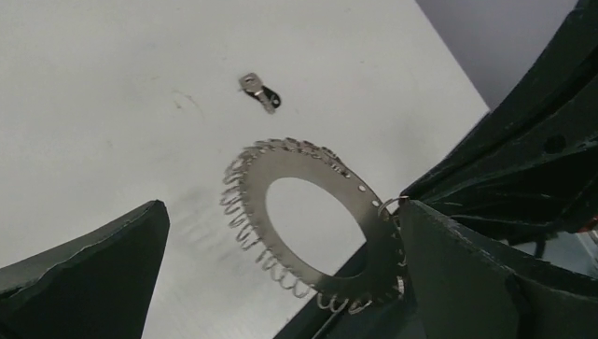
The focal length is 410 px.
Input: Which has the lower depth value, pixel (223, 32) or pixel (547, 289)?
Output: pixel (547, 289)
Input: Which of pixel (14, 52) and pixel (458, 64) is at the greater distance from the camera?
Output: pixel (458, 64)
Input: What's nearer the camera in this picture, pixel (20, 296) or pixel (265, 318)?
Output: pixel (20, 296)
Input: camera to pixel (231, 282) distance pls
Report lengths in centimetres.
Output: 35.5 cm
